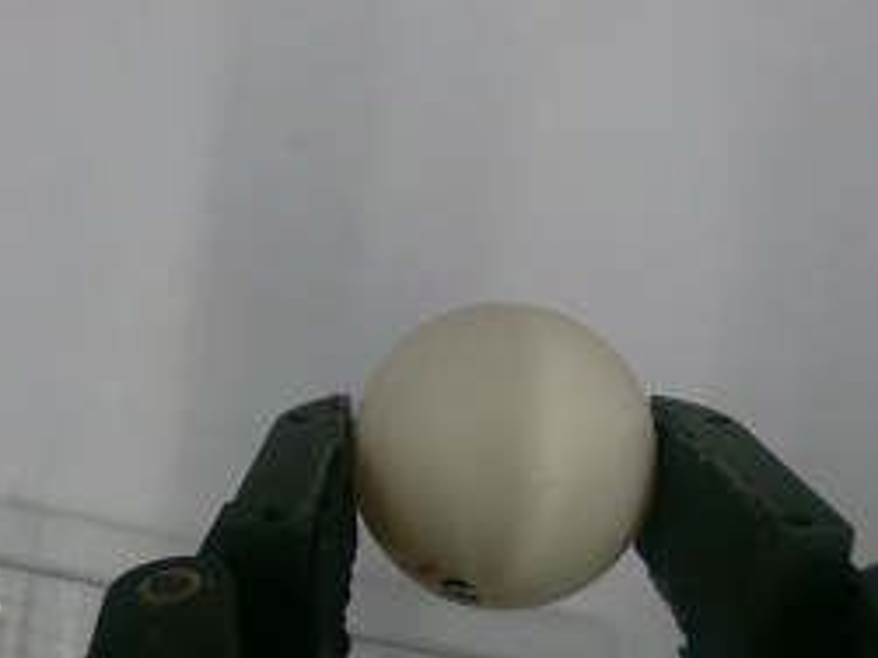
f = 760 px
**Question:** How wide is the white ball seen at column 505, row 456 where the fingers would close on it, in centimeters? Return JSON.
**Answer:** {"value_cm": 3.4}

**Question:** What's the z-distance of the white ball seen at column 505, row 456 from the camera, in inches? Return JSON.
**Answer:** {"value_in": 3.0}

